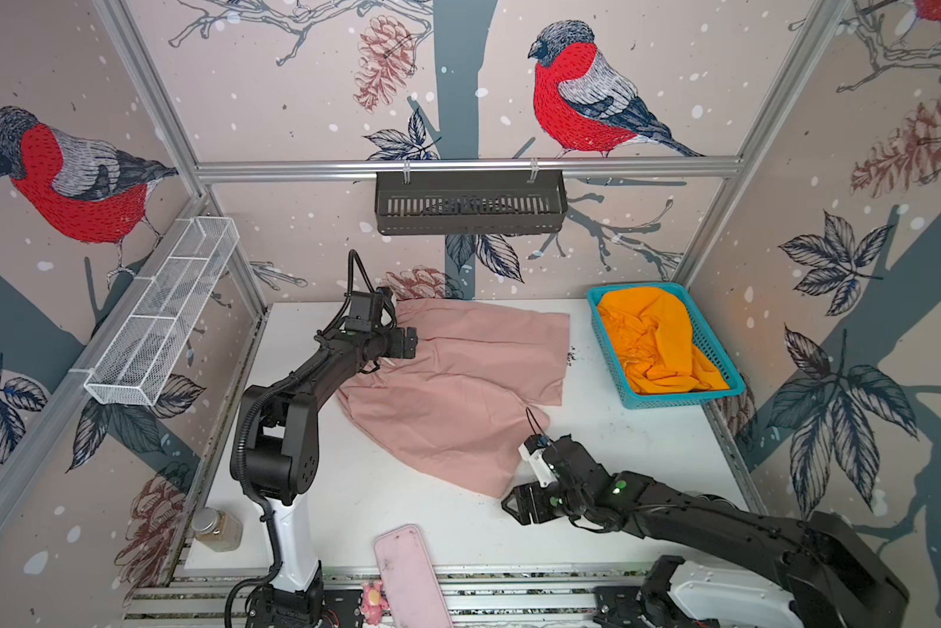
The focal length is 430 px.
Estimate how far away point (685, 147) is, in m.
0.936
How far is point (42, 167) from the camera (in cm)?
61.7
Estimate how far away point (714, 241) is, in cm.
106.4
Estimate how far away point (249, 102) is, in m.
0.875
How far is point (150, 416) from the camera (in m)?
0.832
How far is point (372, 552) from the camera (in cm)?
79.8
